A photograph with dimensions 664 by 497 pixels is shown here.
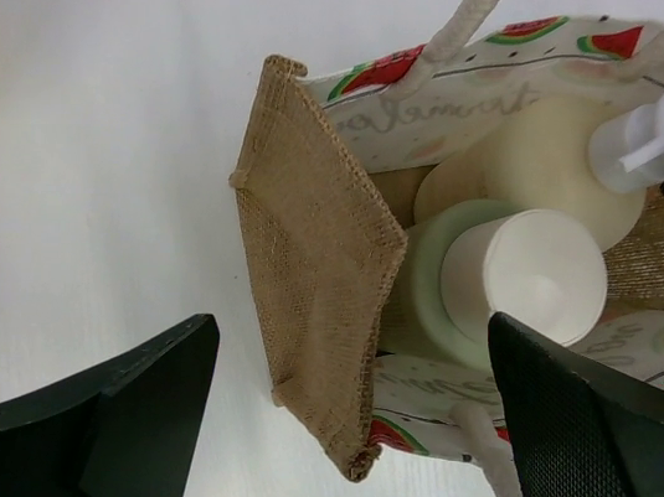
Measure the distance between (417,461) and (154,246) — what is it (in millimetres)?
204

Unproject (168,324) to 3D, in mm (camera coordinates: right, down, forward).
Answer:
(-92, 43, 273)

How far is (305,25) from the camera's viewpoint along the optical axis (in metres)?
0.317

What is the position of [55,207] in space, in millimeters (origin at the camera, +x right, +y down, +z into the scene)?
(-152, -22, 268)

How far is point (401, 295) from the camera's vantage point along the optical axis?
190mm

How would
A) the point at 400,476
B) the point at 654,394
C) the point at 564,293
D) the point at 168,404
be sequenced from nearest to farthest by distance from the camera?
the point at 654,394
the point at 168,404
the point at 564,293
the point at 400,476

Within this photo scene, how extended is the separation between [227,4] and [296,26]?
1.73 inches

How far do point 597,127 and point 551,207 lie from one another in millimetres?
38

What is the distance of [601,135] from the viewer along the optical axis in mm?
185

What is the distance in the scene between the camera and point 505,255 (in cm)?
15.4

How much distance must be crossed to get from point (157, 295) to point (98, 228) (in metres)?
0.049

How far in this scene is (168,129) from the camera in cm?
28.8

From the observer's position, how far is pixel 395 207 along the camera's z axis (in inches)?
12.23

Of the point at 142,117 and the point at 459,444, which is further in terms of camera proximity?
the point at 142,117

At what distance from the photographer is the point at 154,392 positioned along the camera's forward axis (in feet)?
0.343

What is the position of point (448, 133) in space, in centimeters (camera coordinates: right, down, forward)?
(6.1, -6.0, 25.2)

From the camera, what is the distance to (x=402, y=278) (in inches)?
7.43

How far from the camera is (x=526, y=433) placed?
0.371 feet

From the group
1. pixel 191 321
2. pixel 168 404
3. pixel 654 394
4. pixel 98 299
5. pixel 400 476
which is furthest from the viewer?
pixel 400 476

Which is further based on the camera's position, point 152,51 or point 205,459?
point 152,51

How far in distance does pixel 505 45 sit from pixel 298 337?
17.0 centimetres

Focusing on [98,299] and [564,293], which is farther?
[98,299]

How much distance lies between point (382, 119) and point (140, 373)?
15.0 cm
